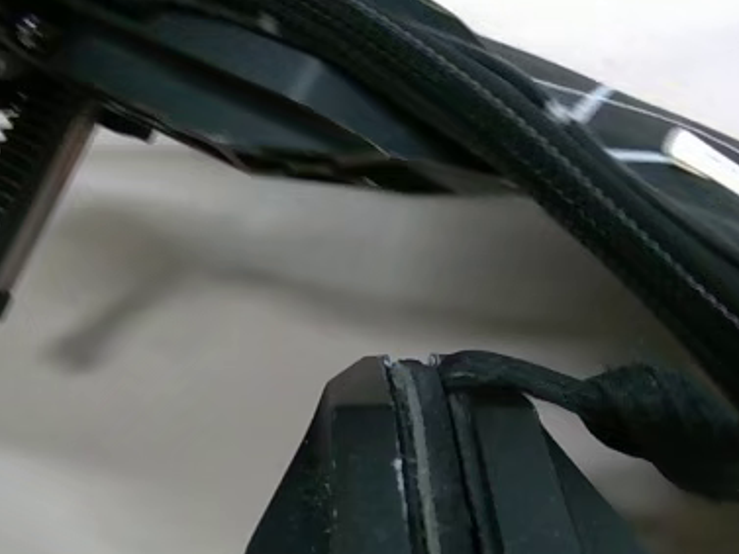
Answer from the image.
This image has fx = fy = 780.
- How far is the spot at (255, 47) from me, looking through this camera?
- around 10.5 centimeters
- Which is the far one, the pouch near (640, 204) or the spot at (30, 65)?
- the spot at (30, 65)
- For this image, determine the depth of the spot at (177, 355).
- around 15.6 centimeters
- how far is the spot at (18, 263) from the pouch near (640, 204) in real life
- around 9.8 centimeters
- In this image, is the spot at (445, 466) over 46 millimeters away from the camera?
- yep
